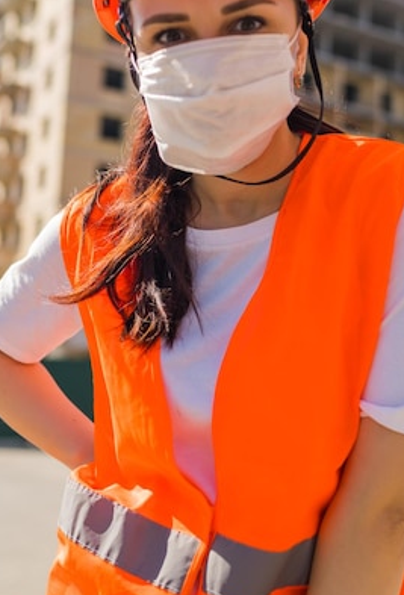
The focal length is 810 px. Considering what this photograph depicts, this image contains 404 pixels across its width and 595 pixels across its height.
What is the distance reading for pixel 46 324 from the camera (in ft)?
5.13

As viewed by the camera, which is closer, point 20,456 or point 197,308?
point 197,308

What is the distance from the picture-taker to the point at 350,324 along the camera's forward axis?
1.10m

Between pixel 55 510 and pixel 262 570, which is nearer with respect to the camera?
pixel 262 570

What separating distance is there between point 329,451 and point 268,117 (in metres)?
0.56

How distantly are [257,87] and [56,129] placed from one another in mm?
34572

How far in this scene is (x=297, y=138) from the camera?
4.58ft

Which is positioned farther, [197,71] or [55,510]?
[55,510]

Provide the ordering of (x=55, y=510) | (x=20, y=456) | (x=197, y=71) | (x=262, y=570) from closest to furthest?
(x=262, y=570) < (x=197, y=71) < (x=55, y=510) < (x=20, y=456)

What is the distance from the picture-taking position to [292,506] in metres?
1.09

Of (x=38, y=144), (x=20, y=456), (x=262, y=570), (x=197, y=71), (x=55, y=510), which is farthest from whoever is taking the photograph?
(x=38, y=144)

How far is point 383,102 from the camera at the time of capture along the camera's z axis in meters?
43.7

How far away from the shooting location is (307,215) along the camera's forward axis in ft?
3.84

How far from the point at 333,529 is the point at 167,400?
30 centimetres

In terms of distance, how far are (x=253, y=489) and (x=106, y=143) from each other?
3444 centimetres

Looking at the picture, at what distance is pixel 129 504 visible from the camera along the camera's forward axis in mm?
1234

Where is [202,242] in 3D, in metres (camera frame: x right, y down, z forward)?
(0.00, -0.09, 1.32)

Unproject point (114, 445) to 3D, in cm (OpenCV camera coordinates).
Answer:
(-14, 24, 132)

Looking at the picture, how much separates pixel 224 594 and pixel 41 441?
0.64m

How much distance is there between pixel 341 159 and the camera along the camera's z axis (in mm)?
1216

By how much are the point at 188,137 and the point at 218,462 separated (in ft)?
1.78

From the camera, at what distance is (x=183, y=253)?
132 cm

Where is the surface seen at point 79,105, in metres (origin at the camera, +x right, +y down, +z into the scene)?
(-5.22, -8.18, 34.22)
